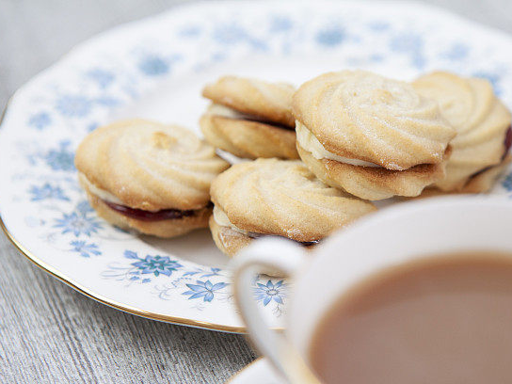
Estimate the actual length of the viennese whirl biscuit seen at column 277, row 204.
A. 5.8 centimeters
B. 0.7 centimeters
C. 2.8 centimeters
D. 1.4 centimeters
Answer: A
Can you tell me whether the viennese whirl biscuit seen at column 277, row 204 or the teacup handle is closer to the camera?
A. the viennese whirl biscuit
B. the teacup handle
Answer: B
